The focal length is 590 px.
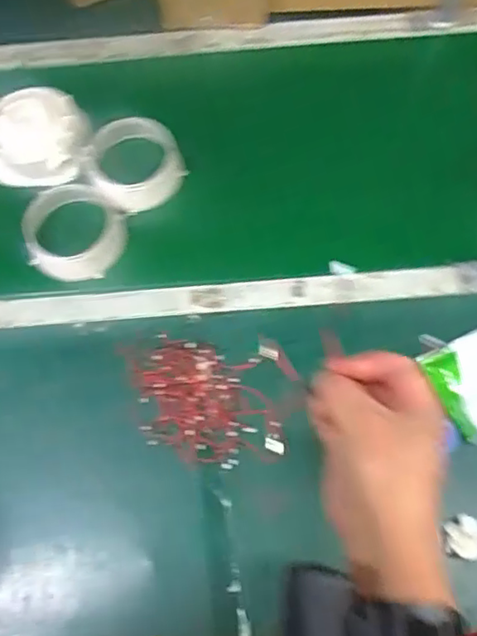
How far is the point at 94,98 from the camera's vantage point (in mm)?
1001

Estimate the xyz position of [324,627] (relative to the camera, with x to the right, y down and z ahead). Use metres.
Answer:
(0.043, 0.156, 0.289)

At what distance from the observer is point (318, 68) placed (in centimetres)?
98.8

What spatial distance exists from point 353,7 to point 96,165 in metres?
0.481

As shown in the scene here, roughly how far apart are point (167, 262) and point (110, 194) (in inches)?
7.51

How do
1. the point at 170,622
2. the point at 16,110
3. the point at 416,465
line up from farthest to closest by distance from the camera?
1. the point at 16,110
2. the point at 170,622
3. the point at 416,465

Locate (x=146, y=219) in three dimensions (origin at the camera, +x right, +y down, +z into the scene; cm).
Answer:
(-14.8, -15.6, 94.6)

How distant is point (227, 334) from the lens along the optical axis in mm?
766

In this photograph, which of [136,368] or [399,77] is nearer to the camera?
[136,368]

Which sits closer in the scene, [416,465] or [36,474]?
[416,465]

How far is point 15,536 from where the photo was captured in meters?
0.680

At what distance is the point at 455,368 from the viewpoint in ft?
2.479

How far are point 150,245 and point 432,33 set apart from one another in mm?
562

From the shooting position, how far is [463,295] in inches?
31.29

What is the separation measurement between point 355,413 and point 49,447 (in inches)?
18.61

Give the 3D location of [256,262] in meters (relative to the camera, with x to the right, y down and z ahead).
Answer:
(0.029, -0.089, 0.986)

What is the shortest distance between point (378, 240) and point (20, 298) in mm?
561

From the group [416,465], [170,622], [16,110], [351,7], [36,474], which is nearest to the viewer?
[416,465]

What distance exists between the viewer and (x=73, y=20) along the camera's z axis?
101.6cm

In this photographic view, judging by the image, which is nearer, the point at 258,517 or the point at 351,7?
the point at 258,517

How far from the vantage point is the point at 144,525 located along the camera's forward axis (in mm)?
693

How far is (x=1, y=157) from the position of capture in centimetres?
83.2

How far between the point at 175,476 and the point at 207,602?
0.146 metres
